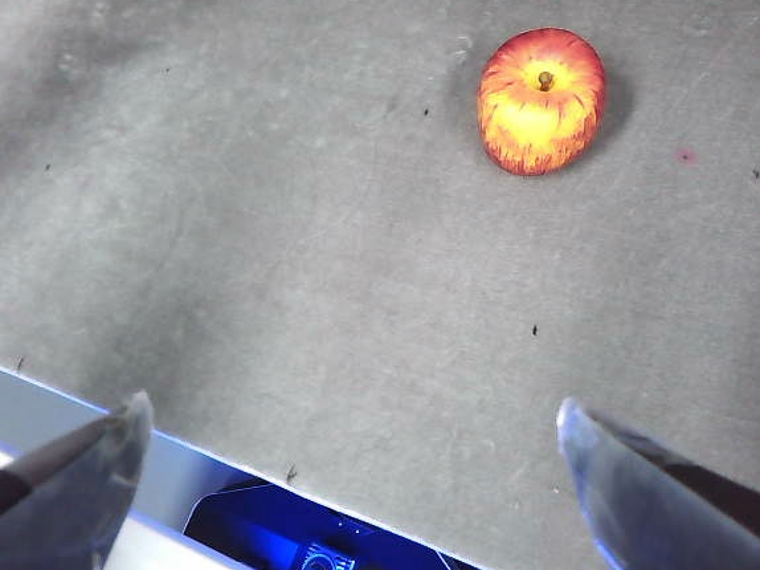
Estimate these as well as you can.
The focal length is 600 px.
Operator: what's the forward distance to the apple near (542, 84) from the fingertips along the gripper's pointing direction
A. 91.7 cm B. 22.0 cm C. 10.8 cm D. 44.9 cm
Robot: B
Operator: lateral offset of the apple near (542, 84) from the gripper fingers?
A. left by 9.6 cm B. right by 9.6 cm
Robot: B
